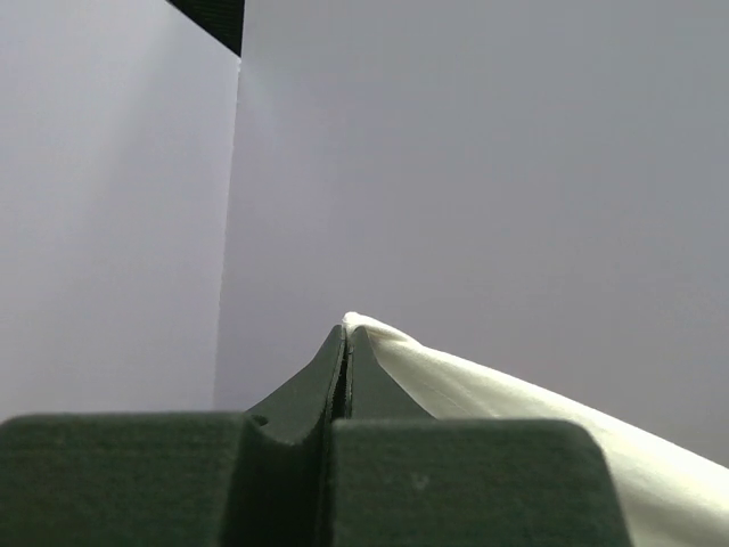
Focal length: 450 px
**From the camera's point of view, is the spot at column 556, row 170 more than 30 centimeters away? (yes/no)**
yes

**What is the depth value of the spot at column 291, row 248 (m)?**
approximately 0.722 meters

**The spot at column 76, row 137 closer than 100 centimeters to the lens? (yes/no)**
yes

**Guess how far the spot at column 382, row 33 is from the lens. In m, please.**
approximately 0.636 meters

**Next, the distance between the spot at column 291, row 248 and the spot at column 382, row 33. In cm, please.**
approximately 34.7 centimeters

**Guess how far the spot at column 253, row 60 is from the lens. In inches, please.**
approximately 28.0 inches

